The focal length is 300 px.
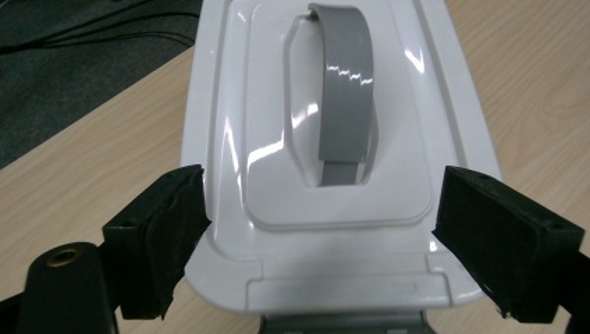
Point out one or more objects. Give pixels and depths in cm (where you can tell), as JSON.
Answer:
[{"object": "lid", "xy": [230, 139], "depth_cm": 17.5}, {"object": "grey latch", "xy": [344, 324]}, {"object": "handle", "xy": [344, 89], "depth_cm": 14.8}]

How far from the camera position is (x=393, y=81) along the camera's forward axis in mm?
186

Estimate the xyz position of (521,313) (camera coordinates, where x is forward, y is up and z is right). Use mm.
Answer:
(69, -34, 52)

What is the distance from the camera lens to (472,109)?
0.171 meters

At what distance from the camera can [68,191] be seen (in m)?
0.313

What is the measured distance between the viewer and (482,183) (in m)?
0.082

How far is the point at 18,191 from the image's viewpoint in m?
0.317

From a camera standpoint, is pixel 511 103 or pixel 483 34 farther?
pixel 483 34

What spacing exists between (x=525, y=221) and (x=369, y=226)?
0.315 ft

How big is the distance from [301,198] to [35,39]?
5.531 ft

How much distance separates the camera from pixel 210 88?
0.599 ft

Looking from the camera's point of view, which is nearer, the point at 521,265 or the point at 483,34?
the point at 521,265

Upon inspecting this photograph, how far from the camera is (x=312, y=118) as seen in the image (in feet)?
0.574

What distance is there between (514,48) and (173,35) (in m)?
1.241

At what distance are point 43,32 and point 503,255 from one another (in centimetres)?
178.4

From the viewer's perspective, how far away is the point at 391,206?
0.161 meters

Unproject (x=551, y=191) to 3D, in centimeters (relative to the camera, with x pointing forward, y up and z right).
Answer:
(28.2, -2.3, 24.2)

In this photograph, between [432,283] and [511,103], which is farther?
[511,103]
